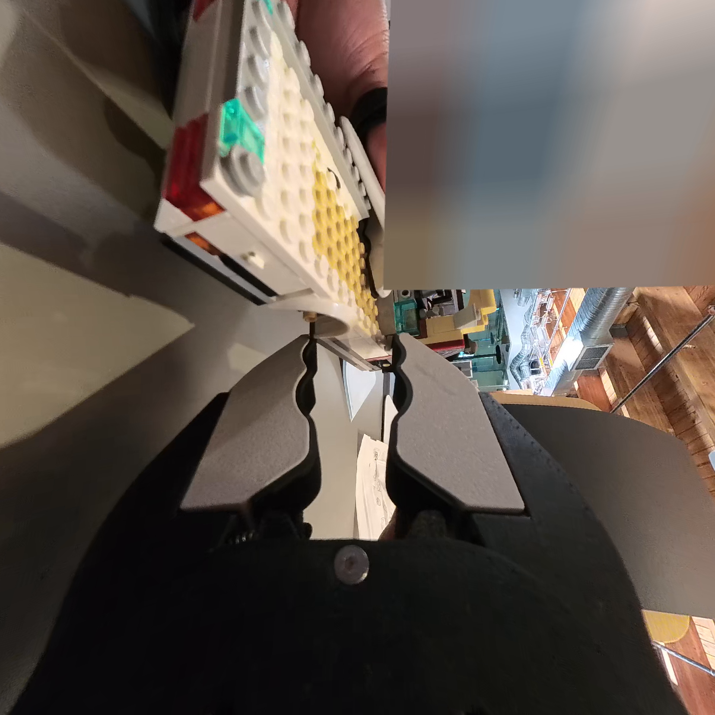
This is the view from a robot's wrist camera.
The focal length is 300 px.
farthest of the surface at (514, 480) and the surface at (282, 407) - the surface at (282, 407)
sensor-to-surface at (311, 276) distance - 81 mm
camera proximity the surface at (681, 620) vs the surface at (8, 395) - the surface at (8, 395)
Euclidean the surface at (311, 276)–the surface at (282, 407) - 38 mm
